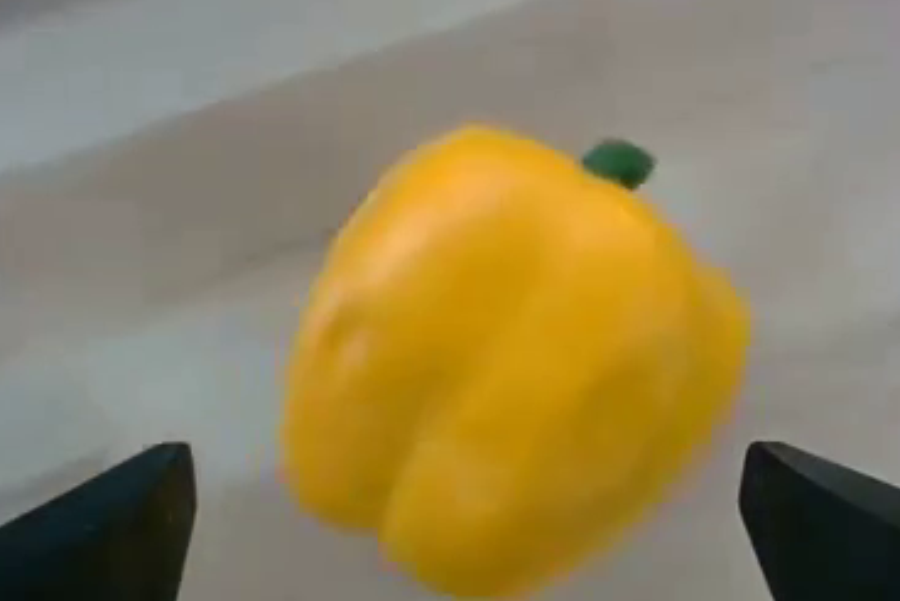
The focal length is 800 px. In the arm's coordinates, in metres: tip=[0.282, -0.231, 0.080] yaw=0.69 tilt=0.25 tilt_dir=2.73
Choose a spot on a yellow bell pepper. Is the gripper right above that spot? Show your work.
Yellow bell pepper: pixel (506, 356)
Going straight down, the gripper lands at: (489, 477)
Error right in the picture ≈ 0.002 m
Error up in the picture ≈ 0.018 m
Picture right, in the arm's axes = (cos(yaw), sin(yaw)) = (cos(0.69), sin(0.69)) = (0.771, 0.637)
Picture up, in the arm's axes = (-sin(yaw), cos(yaw)) = (-0.637, 0.771)
Move = error right × picture right + error up × picture up = 0.002 × (0.771, 0.637) + 0.018 × (-0.637, 0.771) = (-0.010, 0.015) m
Target = tip + move = (0.282, -0.231) + (-0.010, 0.015) = (0.272, -0.216) m
Distance to move = √((-0.010)² + 0.015²) = 0.018 m
Lined up (within 0.02 m)? 0.018 < 0.02, so yes
